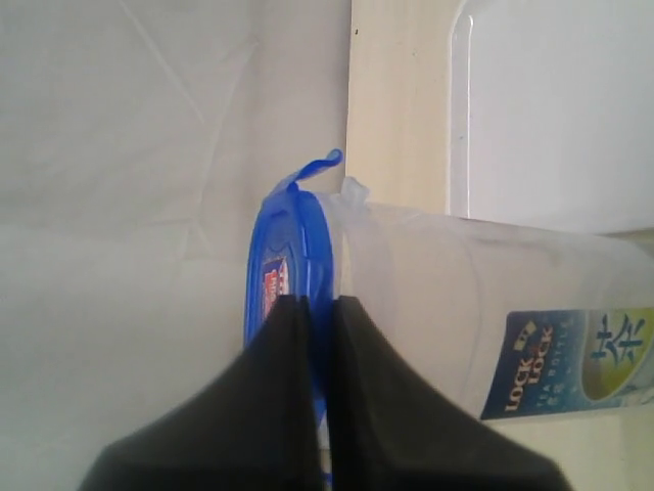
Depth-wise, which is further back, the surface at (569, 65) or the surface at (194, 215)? The surface at (194, 215)
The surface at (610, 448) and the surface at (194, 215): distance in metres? 0.441 m
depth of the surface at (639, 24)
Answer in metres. 0.245 m
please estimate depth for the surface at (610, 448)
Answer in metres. 0.243 m
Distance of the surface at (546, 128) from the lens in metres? 0.297 m
